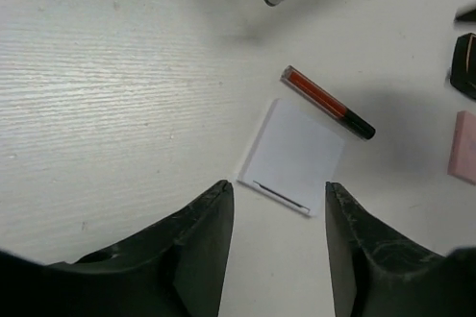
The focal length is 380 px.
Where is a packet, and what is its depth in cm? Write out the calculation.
Pixel: (292, 157)
Edges: (276, 200), (314, 119)
Size in the image = √((314 − 276)² + (200 − 119)²) = 89 px
Physical size ≈ 7.6 cm
Depth = focal length × physical size / size in the image = 380 × 7.6 / 89 = 32.4 cm
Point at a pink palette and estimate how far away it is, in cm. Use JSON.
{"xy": [472, 147], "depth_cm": 42.8}
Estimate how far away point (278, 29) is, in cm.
32.5
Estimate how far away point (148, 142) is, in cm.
26.6
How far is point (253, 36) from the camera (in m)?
0.312
